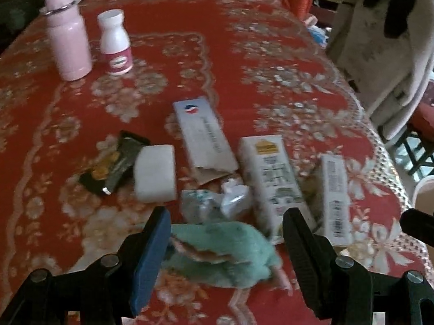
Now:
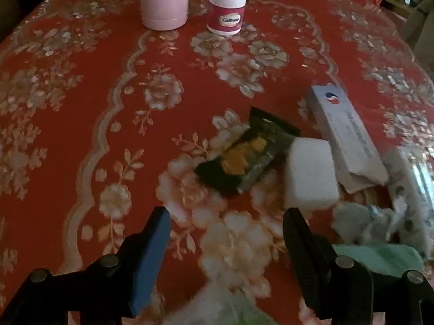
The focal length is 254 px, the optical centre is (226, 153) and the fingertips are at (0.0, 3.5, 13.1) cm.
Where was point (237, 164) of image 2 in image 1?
[101, 172]
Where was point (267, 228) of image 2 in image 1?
[127, 217]
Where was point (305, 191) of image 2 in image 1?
[144, 186]
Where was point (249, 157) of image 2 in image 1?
[108, 166]
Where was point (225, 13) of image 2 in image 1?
[112, 57]
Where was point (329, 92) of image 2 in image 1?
[189, 105]
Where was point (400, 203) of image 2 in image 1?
[233, 186]
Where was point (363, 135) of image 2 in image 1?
[216, 134]
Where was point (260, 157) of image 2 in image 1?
[116, 165]
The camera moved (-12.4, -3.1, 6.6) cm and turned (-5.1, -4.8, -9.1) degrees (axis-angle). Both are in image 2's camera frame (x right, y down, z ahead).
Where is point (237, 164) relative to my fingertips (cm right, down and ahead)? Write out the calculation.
In image 1: (101, 172)
Lens distortion: too large to triangulate
Depth by eye ≈ 19.8 cm
Right of the camera = (x - centre x) · depth / focal length = (237 - 226) · 19.8 / 254 = 0.9 cm
Down from the camera = (y - centre y) · depth / focal length = (164 - 153) · 19.8 / 254 = 0.9 cm
From the fingertips = (right, down, depth) - fingertips = (0.9, 0.9, 19.8) - (0.0, 3.5, 13.1) = (0.9, -2.6, 6.7) cm
Between the fingers? no
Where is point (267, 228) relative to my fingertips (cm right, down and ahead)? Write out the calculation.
In image 1: (127, 217)
Lens distortion: too large to triangulate
Depth by eye ≈ 19.5 cm
Right of the camera ≈ 3.3 cm
Down from the camera ≈ 6.0 cm
From the fingertips = (right, down, depth) - fingertips = (3.3, 6.0, 19.5) - (0.0, 3.5, 13.1) = (3.3, 2.5, 6.4) cm
Between the fingers? no
